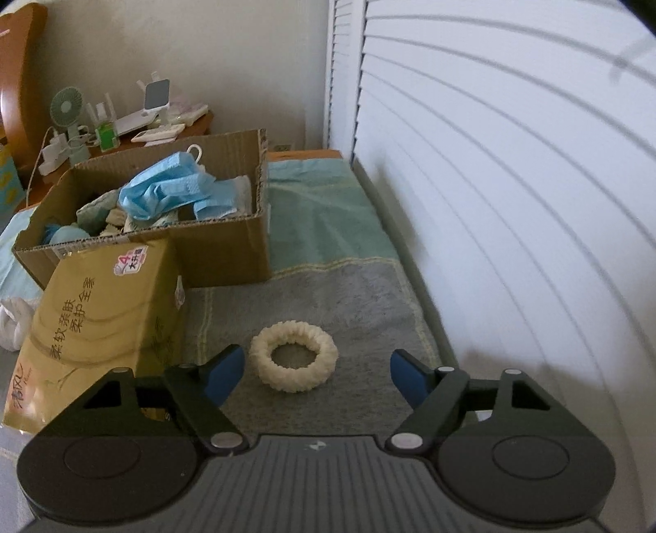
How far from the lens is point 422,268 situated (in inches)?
9.42

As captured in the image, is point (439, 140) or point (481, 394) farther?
point (439, 140)

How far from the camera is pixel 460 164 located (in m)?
0.17

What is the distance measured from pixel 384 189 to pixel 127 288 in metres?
0.26

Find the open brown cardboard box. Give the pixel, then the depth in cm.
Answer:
[230, 246], 18.8 cm

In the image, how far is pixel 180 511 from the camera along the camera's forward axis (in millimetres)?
34

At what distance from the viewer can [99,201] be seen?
0.22 metres

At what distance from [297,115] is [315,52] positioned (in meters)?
0.20

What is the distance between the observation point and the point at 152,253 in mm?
159

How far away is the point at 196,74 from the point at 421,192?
78.5 cm

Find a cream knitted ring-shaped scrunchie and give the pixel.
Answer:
(293,356)

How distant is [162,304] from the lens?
15.5 centimetres

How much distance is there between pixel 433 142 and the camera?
195mm

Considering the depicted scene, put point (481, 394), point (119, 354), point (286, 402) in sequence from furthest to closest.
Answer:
point (286, 402) > point (119, 354) > point (481, 394)

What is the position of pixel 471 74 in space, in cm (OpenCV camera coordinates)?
(8.9, -12.1, 13.1)

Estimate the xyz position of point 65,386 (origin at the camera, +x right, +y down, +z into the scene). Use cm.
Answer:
(-11.7, 4.9, 9.9)

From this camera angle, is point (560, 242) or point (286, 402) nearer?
point (560, 242)

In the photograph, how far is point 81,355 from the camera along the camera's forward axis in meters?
0.11

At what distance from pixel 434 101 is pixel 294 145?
2.552ft
